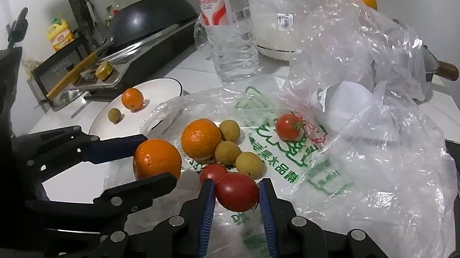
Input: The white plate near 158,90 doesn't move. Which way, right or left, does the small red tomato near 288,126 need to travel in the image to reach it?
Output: left
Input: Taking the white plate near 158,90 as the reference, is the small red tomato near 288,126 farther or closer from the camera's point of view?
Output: closer
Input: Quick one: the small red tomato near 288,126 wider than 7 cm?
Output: no
